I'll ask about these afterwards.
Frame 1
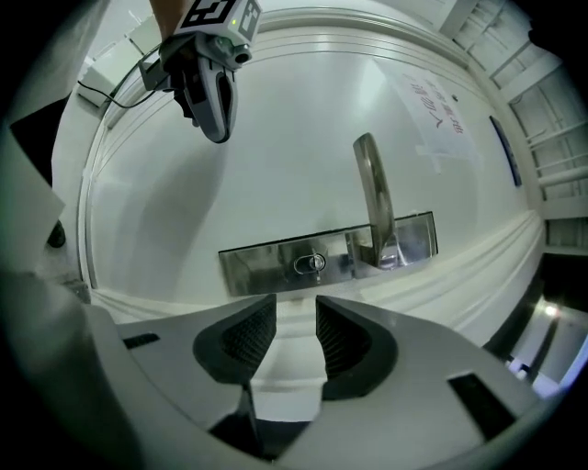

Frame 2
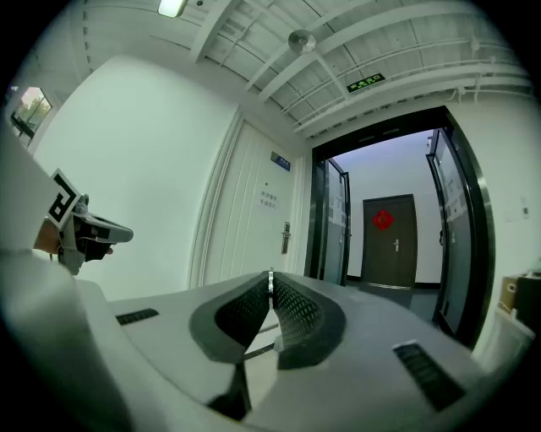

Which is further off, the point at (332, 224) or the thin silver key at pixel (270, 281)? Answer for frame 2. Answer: The point at (332, 224), I'd say.
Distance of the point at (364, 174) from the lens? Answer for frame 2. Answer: Approximately 307.0 cm.
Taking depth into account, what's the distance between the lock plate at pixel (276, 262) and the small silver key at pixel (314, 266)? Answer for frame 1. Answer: It's about 4.8 cm.
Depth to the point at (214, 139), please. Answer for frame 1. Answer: Somewhere near 13.5 cm.
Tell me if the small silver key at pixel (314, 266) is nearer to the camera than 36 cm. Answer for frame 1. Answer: yes
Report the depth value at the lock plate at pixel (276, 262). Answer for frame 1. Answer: The camera is 17.1 cm from the lock plate at pixel (276, 262).
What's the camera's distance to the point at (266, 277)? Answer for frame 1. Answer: I'd estimate 17.2 cm.
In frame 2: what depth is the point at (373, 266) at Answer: That's 257.0 cm.
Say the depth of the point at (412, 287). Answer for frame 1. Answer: I'd say 14.6 cm.
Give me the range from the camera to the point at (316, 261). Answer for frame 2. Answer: Depth: 131.1 cm.
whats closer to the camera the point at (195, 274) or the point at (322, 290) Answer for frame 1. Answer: Looks like the point at (322, 290).
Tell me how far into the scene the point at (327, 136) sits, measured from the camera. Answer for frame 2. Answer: Estimated at 143.4 cm.
